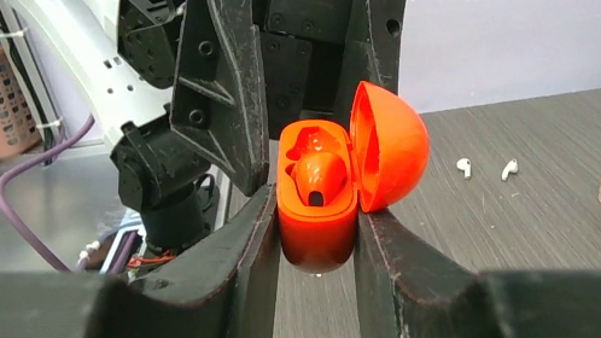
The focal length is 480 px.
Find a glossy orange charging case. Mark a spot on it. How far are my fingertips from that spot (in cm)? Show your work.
Where the fingertips would meet: pixel (317, 196), depth ≈ 14.9 cm
Glossy orange charging case: pixel (334, 170), depth ≈ 12.0 cm
Ahead = object depth - fingertip depth = 12.0 - 14.9 = -2.9 cm
Right of the fingertips ≈ 0.5 cm
Down from the fingertips ≈ -1.0 cm
Straight-line distance = √(ahead² + right² + down²) = √((-2.9)² + 0.5² + (-1.0)²) = 3.1 cm
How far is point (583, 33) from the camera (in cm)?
77.5
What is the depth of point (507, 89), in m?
0.81
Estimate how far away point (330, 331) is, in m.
0.40
